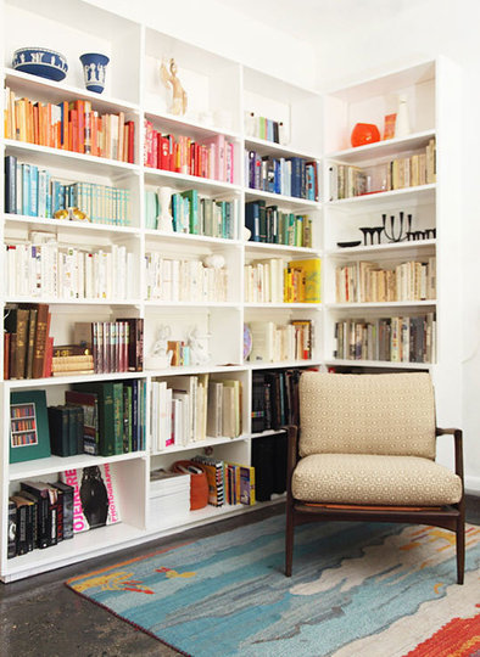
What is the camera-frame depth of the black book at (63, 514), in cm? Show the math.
Opposite edges: (58, 480), (66, 539)
Physical size parallel to the image plane ≈ 29.0 cm
Size in pixels = √((66 - 58)² + (539 - 480)²) = 60 px
Focal length ≈ 650 px
Distance = focal length × physical size / size in pixels = 650 × 29.0 / 60 = 314.2 cm
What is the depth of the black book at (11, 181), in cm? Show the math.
Opposite edges: (10, 155), (10, 213)
Physical size parallel to the image plane ≈ 26.0 cm
Size in pixels = 213 - 155 = 58 px
Distance = focal length × physical size / size in pixels = 650 × 26.0 / 58 = 291.4 cm
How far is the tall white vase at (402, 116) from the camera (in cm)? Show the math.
Opposite edges: (402, 94), (402, 137)
Physical size parallel to the image plane ≈ 27.5 cm
Size in pixels = 137 - 94 = 43 px
Distance = focal length × physical size / size in pixels = 650 × 27.5 / 43 = 415.7 cm
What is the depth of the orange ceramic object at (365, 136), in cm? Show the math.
Opposite edges: (350, 135), (380, 135)
Physical size parallel to the image plane ≈ 20.4 cm
Size in pixels = 380 - 350 = 30 px
Distance = focal length × physical size / size in pixels = 650 × 20.4 / 30 = 442.0 cm
